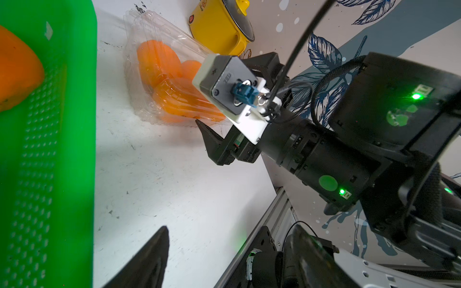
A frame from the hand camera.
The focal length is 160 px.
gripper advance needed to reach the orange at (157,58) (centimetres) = 20.6
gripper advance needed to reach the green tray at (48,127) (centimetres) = 5.1
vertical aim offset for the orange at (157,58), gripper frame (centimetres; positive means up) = 8.2
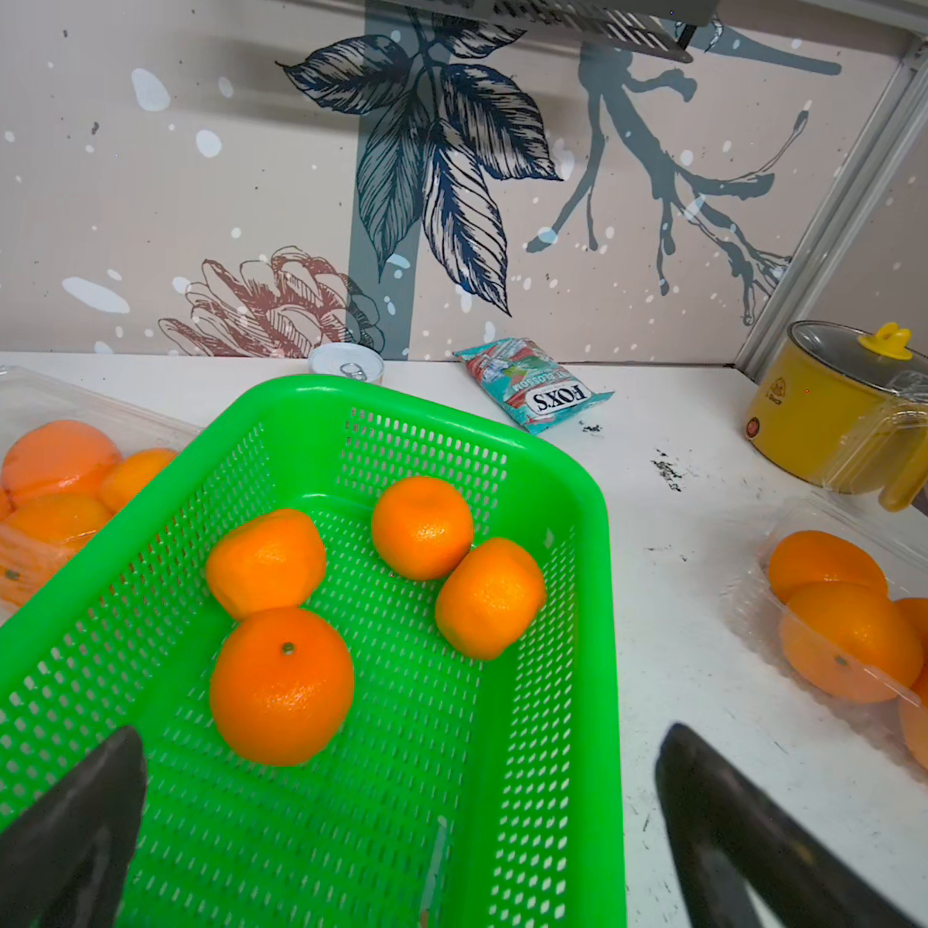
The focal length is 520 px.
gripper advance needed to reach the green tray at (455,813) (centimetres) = 10.7
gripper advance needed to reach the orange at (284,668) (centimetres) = 13.0
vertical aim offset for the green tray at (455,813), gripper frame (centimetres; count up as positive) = -20.2
